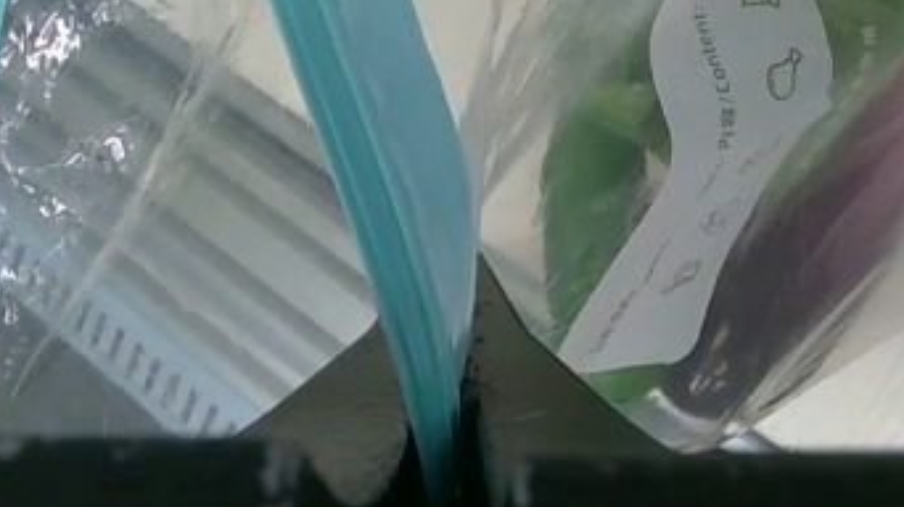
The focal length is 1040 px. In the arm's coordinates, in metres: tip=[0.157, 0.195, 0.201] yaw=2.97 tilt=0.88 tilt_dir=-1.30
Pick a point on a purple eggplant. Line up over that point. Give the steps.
Purple eggplant: at (839, 223)
Going straight down, the gripper lands at: (706, 173)
Gap right in the image: about 0.031 m
Gap up in the image: about -0.016 m
Image right, in the arm's axes = (cos(yaw), sin(yaw)) = (cos(2.97), sin(2.97)) = (-0.985, 0.171)
Image up, in the arm's axes = (-sin(yaw), cos(yaw)) = (-0.171, -0.985)
Move = gap right * image right + gap up * image up = 0.031 * (-0.985, 0.171) + (-0.016) * (-0.171, -0.985) = (-0.028, 0.021) m
Goal = tip + move = (0.157, 0.195) + (-0.028, 0.021) = (0.129, 0.216) m
Distance to move = sqrt((-0.028)^2 + 0.021^2) = 0.035 m
Lined up already (within 0.02 m)? 0.035 >= 0.02, so no
